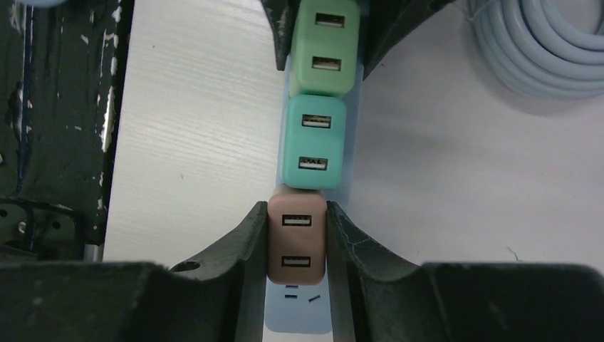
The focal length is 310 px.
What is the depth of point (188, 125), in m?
0.220
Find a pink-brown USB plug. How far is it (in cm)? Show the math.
Pixel: (296, 206)
Endpoints: (297, 189), (297, 284)
Apparent size = 284 - 189 = 95 px
True size: about 4.0 cm
Depth = focal length * true size / apparent size = 310 * 4.0 / 95 = 13.1 cm
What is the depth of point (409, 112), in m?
0.212
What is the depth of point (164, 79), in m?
0.214
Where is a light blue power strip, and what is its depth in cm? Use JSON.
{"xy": [300, 316], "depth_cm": 16.0}
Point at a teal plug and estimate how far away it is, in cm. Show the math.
Pixel: (315, 121)
Endpoints: (309, 188), (317, 95)
Apparent size = sqrt((317 - 309)^2 + (188 - 95)^2) = 93 px
True size: about 3.9 cm
Depth = focal length * true size / apparent size = 310 * 3.9 / 93 = 13.0 cm
